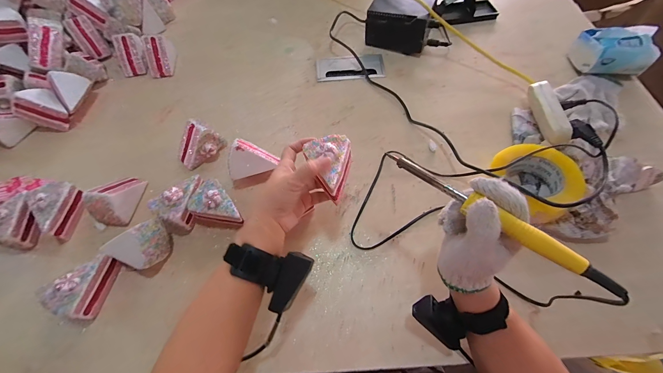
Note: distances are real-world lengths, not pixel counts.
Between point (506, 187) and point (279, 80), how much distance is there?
53.2 cm

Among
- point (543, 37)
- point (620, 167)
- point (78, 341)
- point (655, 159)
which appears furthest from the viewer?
point (543, 37)

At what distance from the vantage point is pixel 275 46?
0.700 metres

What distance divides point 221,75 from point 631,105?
2.919ft

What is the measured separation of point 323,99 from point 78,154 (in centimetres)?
50.9

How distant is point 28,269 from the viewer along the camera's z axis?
1.518ft

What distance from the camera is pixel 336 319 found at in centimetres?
41.2

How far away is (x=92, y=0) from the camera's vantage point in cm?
64.8

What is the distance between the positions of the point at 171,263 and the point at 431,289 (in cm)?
41.5

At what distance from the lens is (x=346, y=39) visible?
712 mm

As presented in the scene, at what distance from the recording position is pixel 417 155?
0.543m

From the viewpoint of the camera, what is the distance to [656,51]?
565 mm

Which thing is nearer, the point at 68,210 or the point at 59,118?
the point at 68,210

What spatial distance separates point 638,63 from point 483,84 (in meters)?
0.292

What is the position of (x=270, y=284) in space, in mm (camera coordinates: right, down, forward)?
(-72, 114, 327)

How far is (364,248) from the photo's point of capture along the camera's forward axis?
1.512ft

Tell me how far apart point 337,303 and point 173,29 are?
797 mm

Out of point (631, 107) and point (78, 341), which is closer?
point (78, 341)

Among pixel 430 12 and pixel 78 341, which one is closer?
pixel 78 341

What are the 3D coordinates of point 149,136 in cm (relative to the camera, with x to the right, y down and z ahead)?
(-38.1, -10.5, 58.8)

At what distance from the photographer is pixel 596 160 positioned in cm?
48.7

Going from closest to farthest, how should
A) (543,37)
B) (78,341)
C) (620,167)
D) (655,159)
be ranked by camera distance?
(78,341) < (620,167) < (655,159) < (543,37)

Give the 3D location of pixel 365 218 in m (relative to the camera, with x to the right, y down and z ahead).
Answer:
(0.060, 0.055, 0.488)
